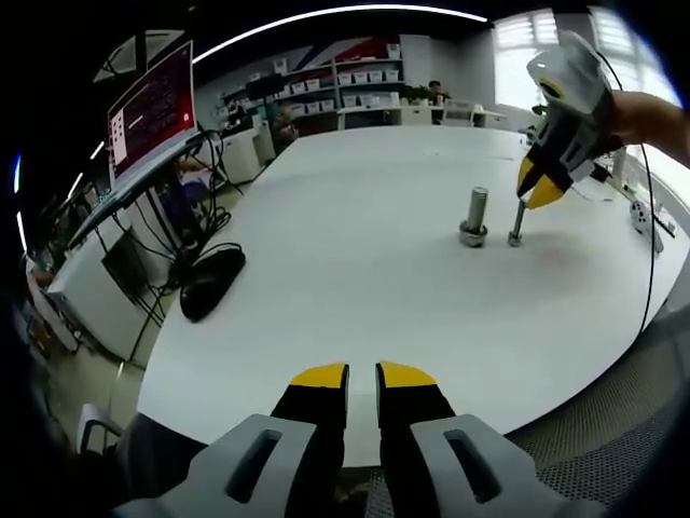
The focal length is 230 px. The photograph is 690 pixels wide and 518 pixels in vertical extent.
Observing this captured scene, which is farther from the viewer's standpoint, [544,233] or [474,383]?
[544,233]

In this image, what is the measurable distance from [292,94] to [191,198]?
12.901 ft

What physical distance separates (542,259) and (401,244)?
0.186 metres

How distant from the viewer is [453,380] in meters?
0.142

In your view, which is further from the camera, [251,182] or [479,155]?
[251,182]

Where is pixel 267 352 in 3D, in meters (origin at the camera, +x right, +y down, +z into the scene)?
(-0.079, 0.080, 0.180)

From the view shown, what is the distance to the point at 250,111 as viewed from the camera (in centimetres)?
353.1

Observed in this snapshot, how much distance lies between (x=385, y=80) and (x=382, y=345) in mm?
5368

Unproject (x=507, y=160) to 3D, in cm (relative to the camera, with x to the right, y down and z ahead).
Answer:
(42.8, -29.0, 50.1)

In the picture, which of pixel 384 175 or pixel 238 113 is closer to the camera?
pixel 384 175

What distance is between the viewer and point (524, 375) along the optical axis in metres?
0.129

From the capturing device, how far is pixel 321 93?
12.768 ft

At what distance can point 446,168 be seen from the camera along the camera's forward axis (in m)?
0.448

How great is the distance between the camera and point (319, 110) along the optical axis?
13.492ft

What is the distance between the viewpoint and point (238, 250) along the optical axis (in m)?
0.280

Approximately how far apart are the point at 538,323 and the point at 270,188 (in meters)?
0.545

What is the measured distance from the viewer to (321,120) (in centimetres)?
401.2
